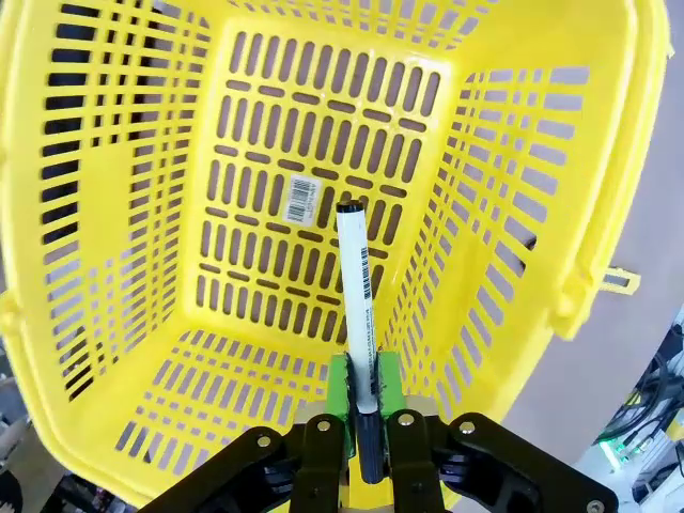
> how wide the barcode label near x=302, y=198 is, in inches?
about 0.9 in
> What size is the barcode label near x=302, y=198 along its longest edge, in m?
about 0.038 m
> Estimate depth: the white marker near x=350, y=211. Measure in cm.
about 12.3 cm
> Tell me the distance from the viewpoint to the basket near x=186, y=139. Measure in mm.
about 276 mm
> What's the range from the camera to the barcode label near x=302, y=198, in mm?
about 304 mm
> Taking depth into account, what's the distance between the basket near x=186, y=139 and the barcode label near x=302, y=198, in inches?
about 4.1 in
